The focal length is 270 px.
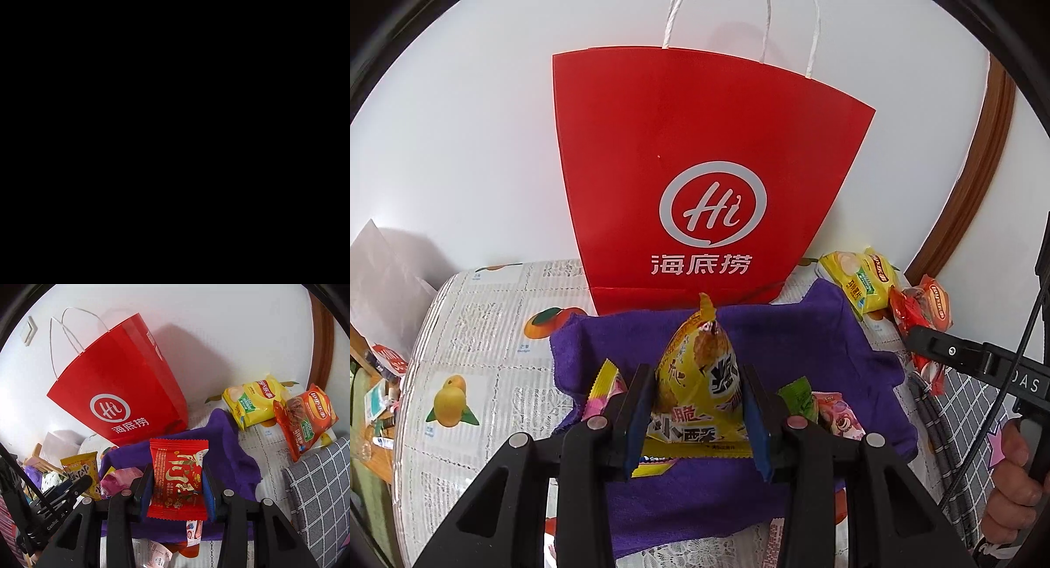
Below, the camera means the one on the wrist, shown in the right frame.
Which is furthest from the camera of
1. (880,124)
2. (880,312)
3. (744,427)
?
(880,312)

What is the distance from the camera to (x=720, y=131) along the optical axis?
146 millimetres

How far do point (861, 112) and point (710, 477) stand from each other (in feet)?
1.045

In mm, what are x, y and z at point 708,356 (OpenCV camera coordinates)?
(5, 18, 89)

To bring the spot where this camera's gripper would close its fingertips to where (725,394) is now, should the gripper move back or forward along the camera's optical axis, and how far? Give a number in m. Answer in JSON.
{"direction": "back", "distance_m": 0.037}

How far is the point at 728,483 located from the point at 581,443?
0.184 meters

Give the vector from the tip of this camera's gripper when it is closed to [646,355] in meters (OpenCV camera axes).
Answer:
(-0.049, 0.017, 0.134)

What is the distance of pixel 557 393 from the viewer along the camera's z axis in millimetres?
231

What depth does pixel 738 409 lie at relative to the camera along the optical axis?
9.9 centimetres

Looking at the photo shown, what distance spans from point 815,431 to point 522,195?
0.370 m

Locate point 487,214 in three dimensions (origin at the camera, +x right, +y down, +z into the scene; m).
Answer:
(-0.285, -0.122, 0.272)

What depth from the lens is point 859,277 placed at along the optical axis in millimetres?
332

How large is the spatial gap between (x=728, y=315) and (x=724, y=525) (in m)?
0.206

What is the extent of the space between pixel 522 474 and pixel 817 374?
299mm

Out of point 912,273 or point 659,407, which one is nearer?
point 659,407

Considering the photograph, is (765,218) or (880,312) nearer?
(765,218)

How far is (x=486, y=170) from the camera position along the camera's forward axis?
8.92 inches

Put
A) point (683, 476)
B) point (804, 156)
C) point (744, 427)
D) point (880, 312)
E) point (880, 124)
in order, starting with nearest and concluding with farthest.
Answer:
point (744, 427) → point (804, 156) → point (683, 476) → point (880, 124) → point (880, 312)

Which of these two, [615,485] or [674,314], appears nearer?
[615,485]

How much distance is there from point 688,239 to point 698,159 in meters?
0.074

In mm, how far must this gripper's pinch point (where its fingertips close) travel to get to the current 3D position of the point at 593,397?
112

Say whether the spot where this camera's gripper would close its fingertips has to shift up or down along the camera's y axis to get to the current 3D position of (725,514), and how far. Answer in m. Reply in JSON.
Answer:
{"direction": "down", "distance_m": 0.132}

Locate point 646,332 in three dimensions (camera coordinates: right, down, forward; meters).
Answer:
(-0.049, 0.030, 0.266)

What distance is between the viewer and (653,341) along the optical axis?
268mm

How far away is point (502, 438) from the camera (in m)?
0.185

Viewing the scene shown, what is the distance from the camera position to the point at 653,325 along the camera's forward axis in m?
0.268

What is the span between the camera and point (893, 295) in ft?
1.114
